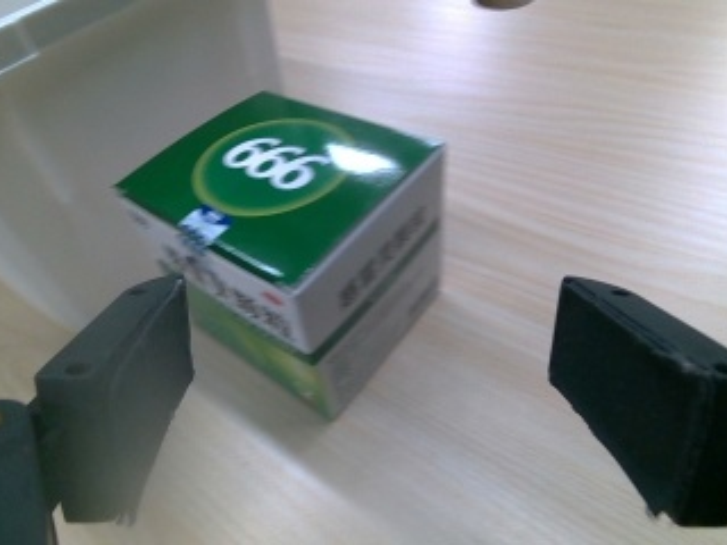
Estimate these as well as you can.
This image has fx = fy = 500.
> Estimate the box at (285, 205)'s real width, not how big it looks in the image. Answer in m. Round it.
0.11m.
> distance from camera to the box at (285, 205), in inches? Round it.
6in.
